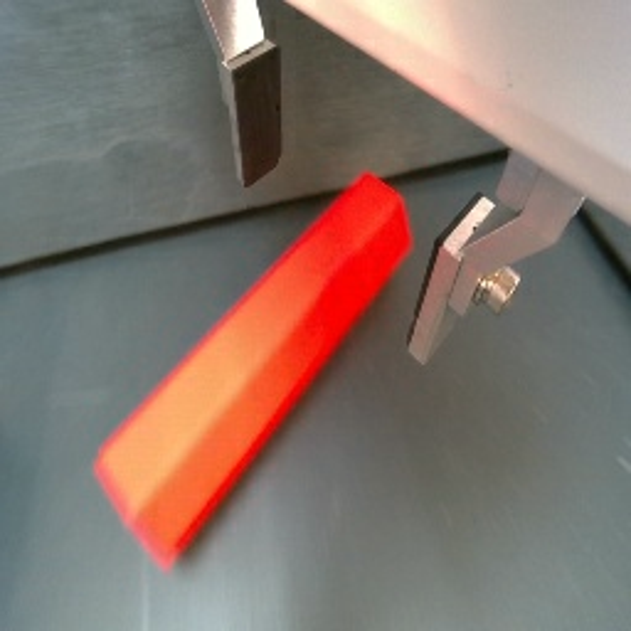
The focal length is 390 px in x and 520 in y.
which is deeper pixel 272,437 or pixel 163,543
Pixel 272,437.
Please tell me the depth of pixel 400,398 as seen from the camera.
177mm.
Hey, which is nearer the camera, pixel 356,348 or pixel 309,543?
Pixel 309,543.
Work out how far pixel 57,245 is from the camera's viewpoint.
208mm.
Estimate the camera's range to pixel 18,210.
202mm.
Roughly how far is pixel 356,348 from pixel 272,437 in the actual scene?
52mm.
how far apart pixel 309,543 and pixel 57,245
177mm.
